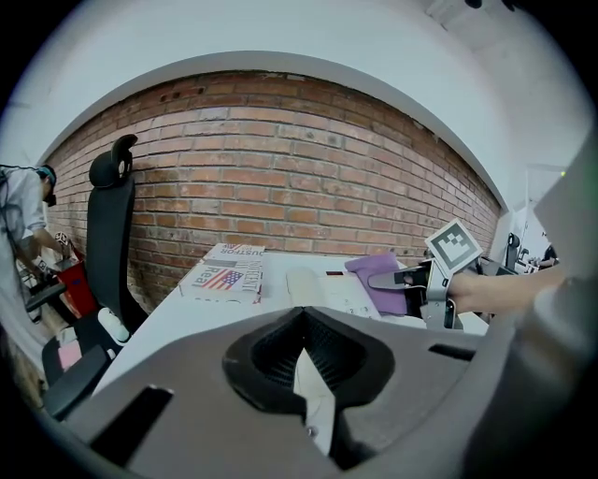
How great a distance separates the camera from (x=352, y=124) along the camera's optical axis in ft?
1.476

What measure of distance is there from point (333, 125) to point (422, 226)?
683 mm

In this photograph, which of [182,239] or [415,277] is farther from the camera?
[182,239]

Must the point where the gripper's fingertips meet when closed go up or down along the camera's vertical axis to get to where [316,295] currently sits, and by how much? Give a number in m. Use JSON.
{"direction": "down", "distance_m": 0.033}

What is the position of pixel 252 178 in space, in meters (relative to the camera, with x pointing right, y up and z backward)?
(-0.168, 0.214, -0.464)

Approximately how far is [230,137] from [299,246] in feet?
1.588

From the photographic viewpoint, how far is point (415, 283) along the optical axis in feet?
0.593

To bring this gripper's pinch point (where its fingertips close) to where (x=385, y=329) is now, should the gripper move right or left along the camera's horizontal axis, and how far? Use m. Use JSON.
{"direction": "right", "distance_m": 0.040}

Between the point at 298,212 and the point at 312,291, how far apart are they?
1.175 ft

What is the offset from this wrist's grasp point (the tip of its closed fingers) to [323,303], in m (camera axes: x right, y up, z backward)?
(0.026, -0.040, -0.080)

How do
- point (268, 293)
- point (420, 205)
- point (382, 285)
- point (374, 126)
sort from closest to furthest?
point (382, 285)
point (268, 293)
point (374, 126)
point (420, 205)

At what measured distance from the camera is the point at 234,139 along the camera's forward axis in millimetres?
415

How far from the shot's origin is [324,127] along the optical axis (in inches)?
17.47

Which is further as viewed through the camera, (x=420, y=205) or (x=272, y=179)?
(x=420, y=205)

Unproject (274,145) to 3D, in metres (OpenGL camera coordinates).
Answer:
(-0.091, 0.329, -0.442)

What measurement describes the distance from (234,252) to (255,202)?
7.53 inches

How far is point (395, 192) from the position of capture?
1.814 feet

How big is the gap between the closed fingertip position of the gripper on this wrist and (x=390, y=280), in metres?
0.180

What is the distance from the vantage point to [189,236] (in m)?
0.483

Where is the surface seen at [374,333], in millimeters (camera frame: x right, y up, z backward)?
(39, -50, -61)

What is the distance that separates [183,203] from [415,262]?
3.881 feet

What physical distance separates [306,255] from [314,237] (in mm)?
80

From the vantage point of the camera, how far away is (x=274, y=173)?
0.470 meters

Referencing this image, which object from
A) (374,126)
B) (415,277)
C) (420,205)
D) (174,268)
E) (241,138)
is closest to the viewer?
(415,277)

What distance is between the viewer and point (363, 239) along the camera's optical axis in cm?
59.1

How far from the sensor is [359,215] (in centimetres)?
55.9

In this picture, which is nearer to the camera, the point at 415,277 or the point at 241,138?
the point at 415,277
